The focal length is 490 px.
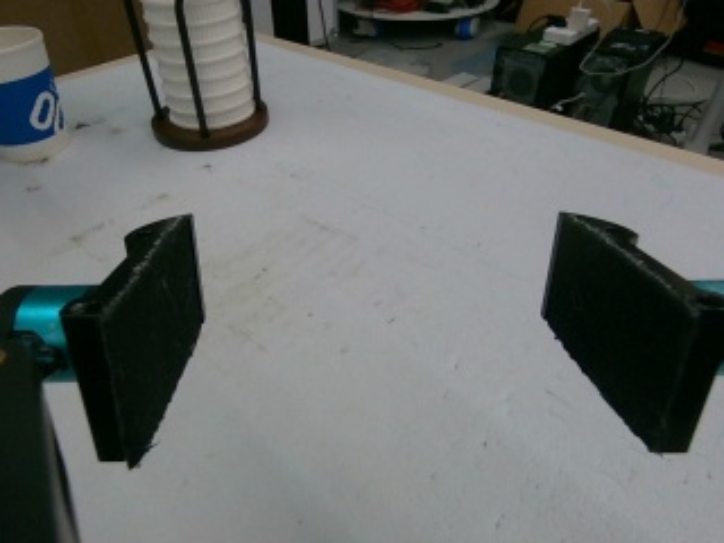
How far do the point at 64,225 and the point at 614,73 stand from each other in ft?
5.408

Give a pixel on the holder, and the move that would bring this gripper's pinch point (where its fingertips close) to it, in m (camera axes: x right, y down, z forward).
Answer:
[207,123], offset (-0.136, -0.134, 0.304)

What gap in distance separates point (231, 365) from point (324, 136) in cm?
25.6

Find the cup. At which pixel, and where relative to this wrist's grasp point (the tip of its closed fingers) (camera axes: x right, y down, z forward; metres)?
[3, 91], offset (-0.282, -0.147, 0.253)

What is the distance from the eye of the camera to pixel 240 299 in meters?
0.278

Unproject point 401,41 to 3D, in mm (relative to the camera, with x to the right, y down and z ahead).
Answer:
(242, -1421, 3050)

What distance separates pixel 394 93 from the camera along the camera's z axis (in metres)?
0.506

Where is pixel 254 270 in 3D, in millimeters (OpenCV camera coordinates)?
(-66, -1, 298)

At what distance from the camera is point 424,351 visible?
9.83 inches

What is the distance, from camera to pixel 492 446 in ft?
0.693

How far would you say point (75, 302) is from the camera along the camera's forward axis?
0.072m

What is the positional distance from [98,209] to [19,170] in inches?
4.43

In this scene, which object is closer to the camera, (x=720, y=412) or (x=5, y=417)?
(x=5, y=417)

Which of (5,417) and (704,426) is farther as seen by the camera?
(704,426)

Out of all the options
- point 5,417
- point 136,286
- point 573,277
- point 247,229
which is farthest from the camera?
point 247,229

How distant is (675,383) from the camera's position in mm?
76

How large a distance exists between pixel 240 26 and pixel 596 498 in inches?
16.18

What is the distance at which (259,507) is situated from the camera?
0.190 meters

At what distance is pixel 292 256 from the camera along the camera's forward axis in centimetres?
30.8
